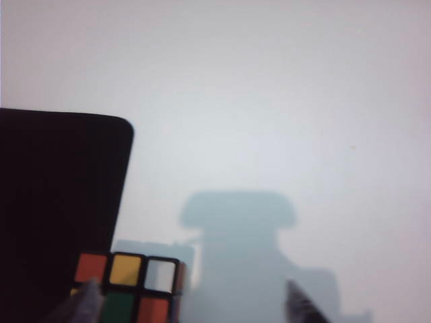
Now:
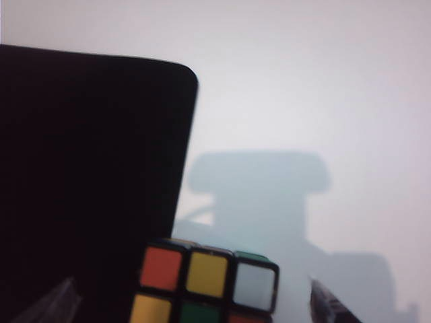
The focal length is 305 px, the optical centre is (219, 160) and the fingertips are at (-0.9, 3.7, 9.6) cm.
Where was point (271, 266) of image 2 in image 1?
[173, 260]
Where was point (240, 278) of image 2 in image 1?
[150, 270]
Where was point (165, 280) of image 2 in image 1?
[93, 276]
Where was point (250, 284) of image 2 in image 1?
[157, 274]
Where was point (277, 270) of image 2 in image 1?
[177, 262]
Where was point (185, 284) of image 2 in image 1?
[109, 278]
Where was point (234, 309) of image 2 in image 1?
[144, 293]
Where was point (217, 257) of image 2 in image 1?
[133, 257]
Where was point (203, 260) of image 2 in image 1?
[122, 259]
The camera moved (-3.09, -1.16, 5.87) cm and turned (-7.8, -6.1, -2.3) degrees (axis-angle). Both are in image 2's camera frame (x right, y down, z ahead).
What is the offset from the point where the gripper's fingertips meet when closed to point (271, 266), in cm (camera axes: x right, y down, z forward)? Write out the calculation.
Match in image 1: (173, 260)
Lens distortion: small
Without the rotation = (173, 260) rotated by (7.8, 6.1, 2.3) degrees = (204, 214)
Disparity in x = 204 − 271 = -67 px
Pixels from centre = 204 − 219 = -15 px
Depth = (focal length × move right − pixels from centre × move ahead) / disparity = (305 × (-3.09) − (-15) × 5.87) / (-67) = (-942.45 − (-88.05)) / (-67) = -854.4 / (-67) = 12.8 cm
Right of the camera = (x − centre x) × depth / focal length = (271 − 219) × 12.8 / 305 = 2.2 cm
Down from the camera = (y − centre y) × depth / focal length = (266 − 160) × 12.8 / 305 = 4.4 cm
Offset = (right, down, depth) − fingertips = (2.2, 4.4, 12.8) − (-0.9, 3.7, 9.6) = (3.1, 0.7, 3.2) cm
Would the fingertips close on that exact spot? no
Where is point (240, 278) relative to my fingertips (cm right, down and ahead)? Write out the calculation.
Match in image 1: (150, 270)
Lens distortion: small
Without the rotation = (150, 270) rotated by (7.8, 6.1, 2.3) degrees = (182, 221)
Disparity in x = 182 − 240 = -58 px
Pixels from centre = 182 − 219 = -37 px
Depth = (focal length × move right − pixels from centre × move ahead) / disparity = (305 × (-3.09) − (-37) × 5.87) / (-58) = (-942.45 − (-217.19)) / (-58) = -725.26 / (-58) = 12.5 cm
Right of the camera = (x − centre x) × depth / focal length = (240 − 219) × 12.5 / 305 = 0.9 cm
Down from the camera = (y − centre y) × depth / focal length = (278 − 160) × 12.5 / 305 = 4.8 cm
Offset = (right, down, depth) − fingertips = (0.9, 4.8, 12.5) − (-0.9, 3.7, 9.6) = (1.8, 1.1, 2.9) cm
Would the fingertips close on that exact spot? no
